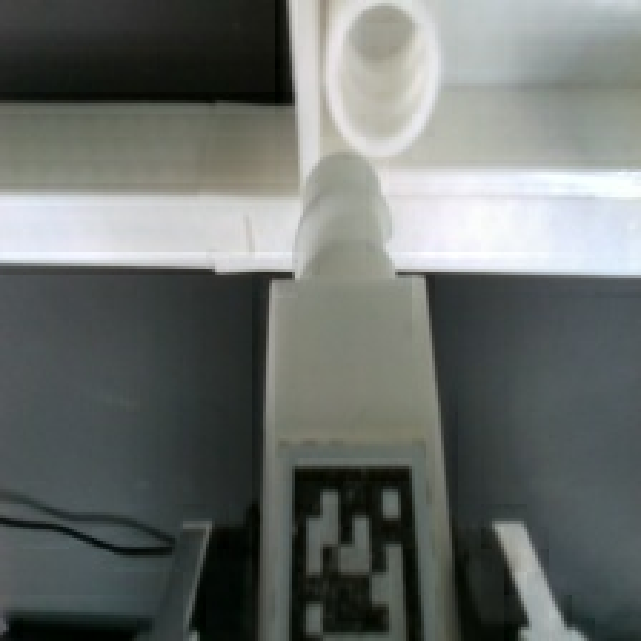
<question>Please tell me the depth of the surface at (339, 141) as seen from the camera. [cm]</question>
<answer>14.9 cm from the camera.</answer>
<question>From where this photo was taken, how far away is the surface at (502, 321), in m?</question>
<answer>Approximately 0.220 m.</answer>
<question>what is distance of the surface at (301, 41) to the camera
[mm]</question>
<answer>The camera is 129 mm from the surface at (301, 41).</answer>
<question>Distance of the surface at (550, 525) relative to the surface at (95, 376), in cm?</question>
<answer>29.3 cm</answer>
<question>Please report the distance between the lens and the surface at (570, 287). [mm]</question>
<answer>I'd estimate 208 mm.</answer>
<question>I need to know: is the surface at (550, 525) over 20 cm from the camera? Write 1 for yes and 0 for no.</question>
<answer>1</answer>
